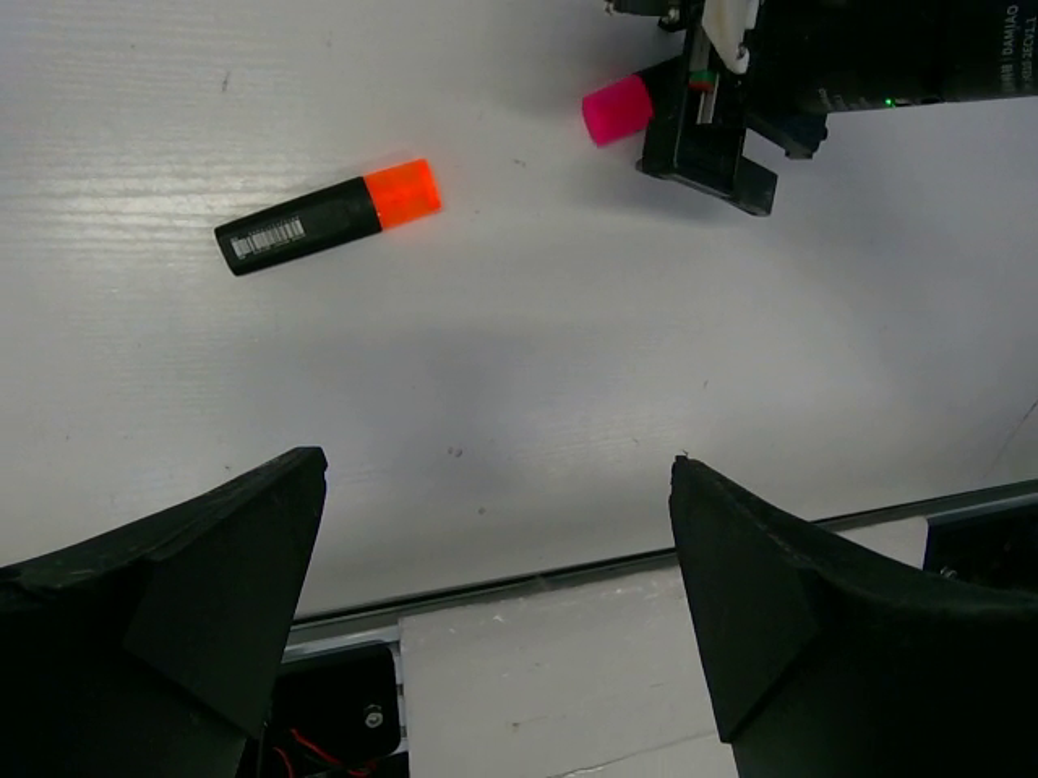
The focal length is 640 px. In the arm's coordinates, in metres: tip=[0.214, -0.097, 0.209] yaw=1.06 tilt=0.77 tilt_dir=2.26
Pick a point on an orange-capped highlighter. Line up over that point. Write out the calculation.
Orange-capped highlighter: pixel (328, 216)
Spot straight below the gripper: (382, 360)
Offset right in the picture ≈ -0.026 m
Offset up in the picture ≈ 0.070 m
Picture right, in the arm's axes = (cos(yaw), sin(yaw)) = (cos(1.06), sin(1.06)) = (0.489, 0.872)
Picture up, in the arm's axes = (-sin(yaw), cos(yaw)) = (-0.872, 0.489)
Move = offset right × picture right + offset up × picture up = -0.026 × (0.489, 0.872) + 0.070 × (-0.872, 0.489) = (-0.074, 0.012) m
New position = tip + move = (0.214, -0.097) + (-0.074, 0.012) = (0.140, -0.085) m
Length of the move = √((-0.074)² + 0.012²) = 0.075 m
Already lined up (within 0.02 m)? 0.075 ≥ 0.02, so no
